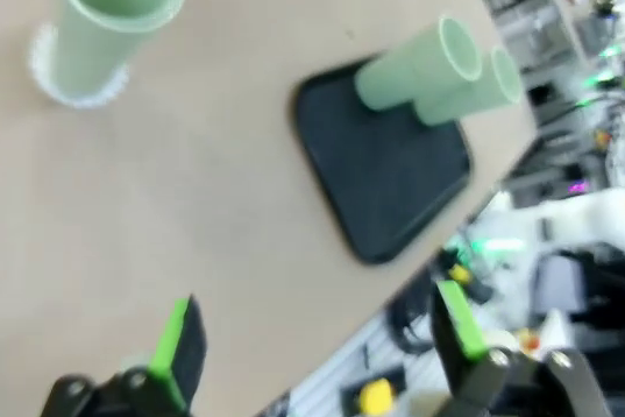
will need to grip the pale mint-green plastic cup near (x=434, y=62), how wide is it
Round it.
roughly 7 centimetres
What is the distance between the camera and the black tray? Round it.
roughly 59 centimetres
So how far away from us is the pale mint-green plastic cup near (x=434, y=62) in this picture? Round it.
roughly 47 centimetres
